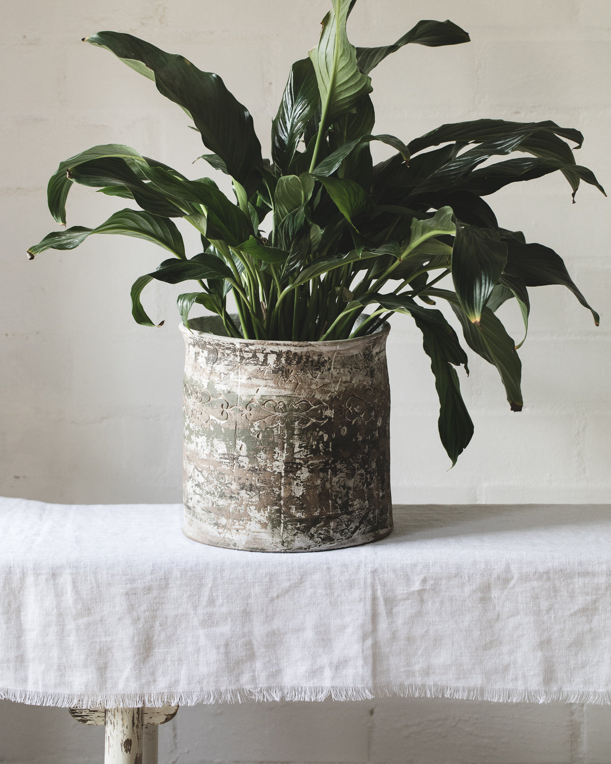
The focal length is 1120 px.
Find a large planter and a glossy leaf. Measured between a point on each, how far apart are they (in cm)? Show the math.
Large planter: pixel (286, 442), depth ≈ 108.8 cm
Glossy leaf: pixel (196, 102), depth ≈ 101.2 cm
Difference across the image ≈ 32.1 cm
Depth difference = 108.8 - 101.2 = 7.6 cm
Straight-line distance = sqrt(difference across the image^2 + depth difference^2) = sqrt(32.1^2 + 7.6^2) = 33.0 cm
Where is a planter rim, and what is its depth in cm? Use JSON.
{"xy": [282, 341], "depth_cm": 108.2}
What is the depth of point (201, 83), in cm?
101.5
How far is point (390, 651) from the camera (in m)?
1.09
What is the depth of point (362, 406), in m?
1.11
